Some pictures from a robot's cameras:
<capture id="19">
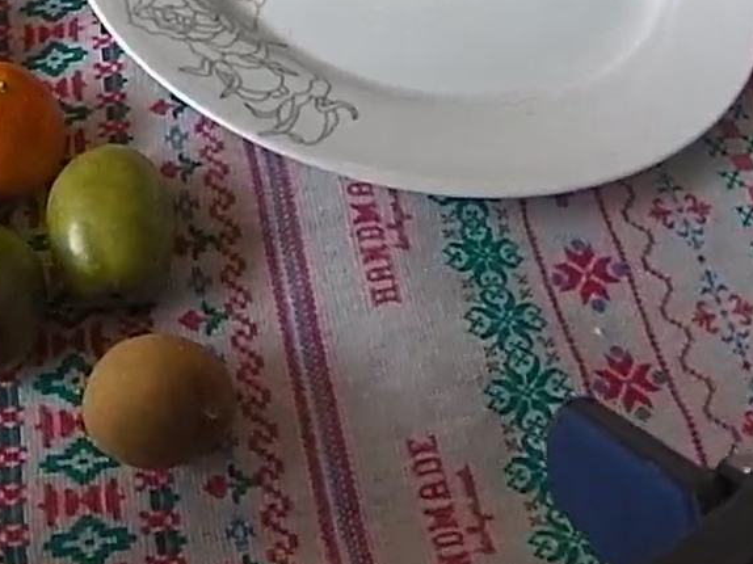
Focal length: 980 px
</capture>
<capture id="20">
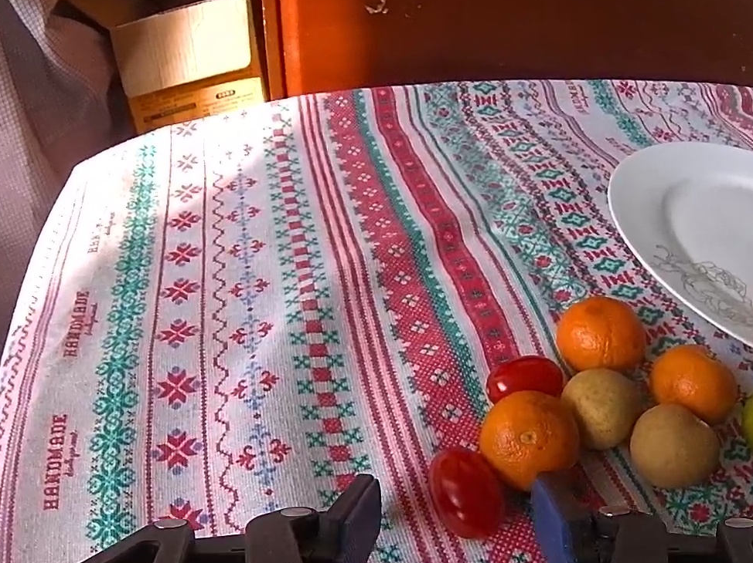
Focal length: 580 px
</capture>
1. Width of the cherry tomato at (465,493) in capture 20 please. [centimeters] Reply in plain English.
roughly 2.0 cm
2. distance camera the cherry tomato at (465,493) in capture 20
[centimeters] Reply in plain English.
Roughly 16.0 cm.
